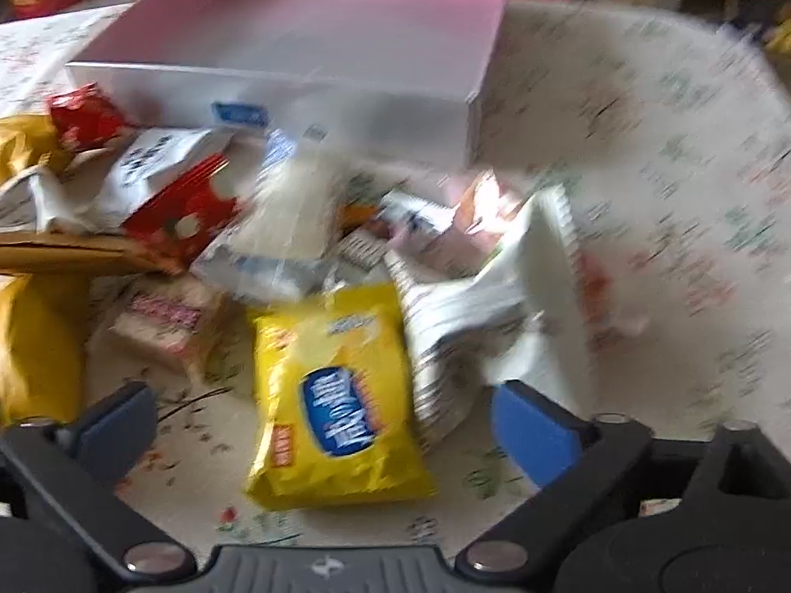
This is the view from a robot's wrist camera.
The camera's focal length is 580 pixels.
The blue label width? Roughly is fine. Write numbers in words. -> Two centimetres
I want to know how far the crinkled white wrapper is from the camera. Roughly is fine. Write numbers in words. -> Seventeen centimetres
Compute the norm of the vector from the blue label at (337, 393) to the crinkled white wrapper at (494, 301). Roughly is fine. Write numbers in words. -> Six centimetres
